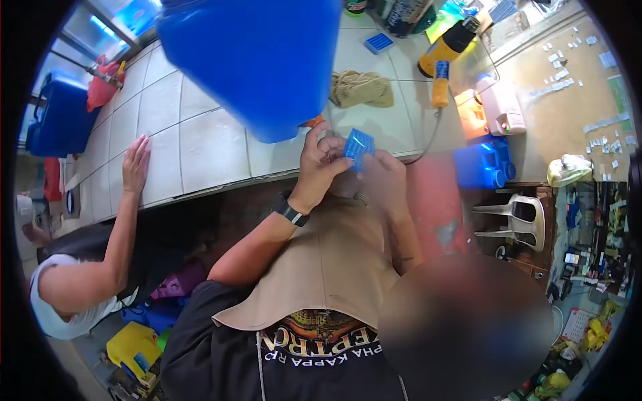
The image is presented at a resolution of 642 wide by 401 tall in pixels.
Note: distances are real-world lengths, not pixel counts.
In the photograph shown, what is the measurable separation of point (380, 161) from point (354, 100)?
18.3cm

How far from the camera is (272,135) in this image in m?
0.420

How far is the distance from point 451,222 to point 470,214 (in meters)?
0.218

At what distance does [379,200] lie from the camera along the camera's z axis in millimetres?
370

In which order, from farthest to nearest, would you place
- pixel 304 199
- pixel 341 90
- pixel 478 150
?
pixel 478 150 > pixel 341 90 > pixel 304 199

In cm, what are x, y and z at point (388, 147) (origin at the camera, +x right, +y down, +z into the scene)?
(13.9, -12.5, 47.4)

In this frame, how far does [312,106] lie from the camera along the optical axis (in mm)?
357

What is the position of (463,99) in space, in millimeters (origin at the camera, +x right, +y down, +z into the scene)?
(991, -750, 1167)

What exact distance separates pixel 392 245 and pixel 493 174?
4.016ft

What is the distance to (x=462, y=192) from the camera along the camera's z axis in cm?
146.2

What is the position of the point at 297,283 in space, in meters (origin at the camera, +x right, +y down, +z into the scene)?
(-0.042, 0.104, 0.238)

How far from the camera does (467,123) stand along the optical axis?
3.884ft

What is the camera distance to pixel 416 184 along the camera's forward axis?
1.261 metres

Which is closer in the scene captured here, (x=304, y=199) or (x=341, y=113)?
(x=304, y=199)

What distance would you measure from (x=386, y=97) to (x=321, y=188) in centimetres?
28.8

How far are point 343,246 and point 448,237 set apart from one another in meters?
1.507

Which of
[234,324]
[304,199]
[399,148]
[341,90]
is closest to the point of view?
[234,324]

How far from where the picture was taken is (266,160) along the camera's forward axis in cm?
44.1

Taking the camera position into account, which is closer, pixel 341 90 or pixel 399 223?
pixel 399 223

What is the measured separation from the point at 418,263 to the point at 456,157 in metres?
1.308

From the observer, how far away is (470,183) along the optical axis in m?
1.278

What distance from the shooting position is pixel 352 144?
0.347 metres

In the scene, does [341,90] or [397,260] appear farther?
[341,90]
